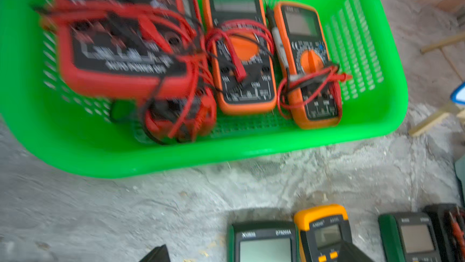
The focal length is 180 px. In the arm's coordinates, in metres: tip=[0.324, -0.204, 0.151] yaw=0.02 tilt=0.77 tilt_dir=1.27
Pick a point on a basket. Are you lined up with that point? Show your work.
Basket: at (58, 122)
Spot straight below the gripper: (220, 221)
Error right in the image ≈ -0.126 m
Error up in the image ≈ 0.073 m
Image right, in the arm's axes = (cos(yaw), sin(yaw)) = (cos(0.02), sin(0.02)) = (1.000, 0.020)
Image up, in the arm's axes = (-sin(yaw), cos(yaw)) = (-0.020, 1.000)
Move = error right * image right + error up * image up = -0.126 * (1.000, 0.020) + 0.073 * (-0.020, 1.000) = (-0.127, 0.070) m
Goal = tip + move = (0.324, -0.204) + (-0.127, 0.070) = (0.197, -0.134) m
Length of the move = sqrt((-0.127)^2 + 0.070^2) = 0.145 m
Lined up (within 0.02 m)? 0.145 >= 0.02, so no
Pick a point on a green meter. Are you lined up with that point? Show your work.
Green meter: at (262, 243)
Spot straight below the gripper: (220, 221)
Error right in the image ≈ 0.046 m
Error up in the image ≈ -0.021 m
Image right, in the arm's axes = (cos(yaw), sin(yaw)) = (cos(0.02), sin(0.02)) = (1.000, 0.020)
Image up, in the arm's axes = (-sin(yaw), cos(yaw)) = (-0.020, 1.000)
Move = error right * image right + error up * image up = 0.046 * (1.000, 0.020) + (-0.021) * (-0.020, 1.000) = (0.046, -0.020) m
Goal = tip + move = (0.324, -0.204) + (0.046, -0.020) = (0.370, -0.224) m
Length of the move = sqrt(0.046^2 + (-0.020)^2) = 0.050 m
Lined up (within 0.02 m)? 0.050 >= 0.02, so no
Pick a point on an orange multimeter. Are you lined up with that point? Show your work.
Orange multimeter: at (232, 2)
Spot straight below the gripper: (220, 221)
Error right in the image ≈ -0.005 m (measured in the arm's xy plane; from this camera angle, the point appears right of the landing spot)
Error up in the image ≈ 0.243 m
Image right, in the arm's axes = (cos(yaw), sin(yaw)) = (cos(0.02), sin(0.02)) = (1.000, 0.020)
Image up, in the arm's axes = (-sin(yaw), cos(yaw)) = (-0.020, 1.000)
Move = error right * image right + error up * image up = -0.005 * (1.000, 0.020) + 0.243 * (-0.020, 1.000) = (-0.010, 0.243) m
Goal = tip + move = (0.324, -0.204) + (-0.010, 0.243) = (0.314, 0.039) m
Length of the move = sqrt((-0.010)^2 + 0.243^2) = 0.243 m
Lined up (within 0.02 m)? 0.243 >= 0.02, so no
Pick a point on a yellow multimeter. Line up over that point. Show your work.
Yellow multimeter: at (321, 222)
Spot straight below the gripper: (220, 221)
Error right in the image ≈ 0.124 m
Error up in the image ≈ -0.001 m
Image right, in the arm's axes = (cos(yaw), sin(yaw)) = (cos(0.02), sin(0.02)) = (1.000, 0.020)
Image up, in the arm's axes = (-sin(yaw), cos(yaw)) = (-0.020, 1.000)
Move = error right * image right + error up * image up = 0.124 * (1.000, 0.020) + (-0.001) * (-0.020, 1.000) = (0.124, 0.001) m
Goal = tip + move = (0.324, -0.204) + (0.124, 0.001) = (0.448, -0.203) m
Length of the move = sqrt(0.124^2 + 0.001^2) = 0.124 m
Lined up already (within 0.02 m)? 0.124 >= 0.02, so no
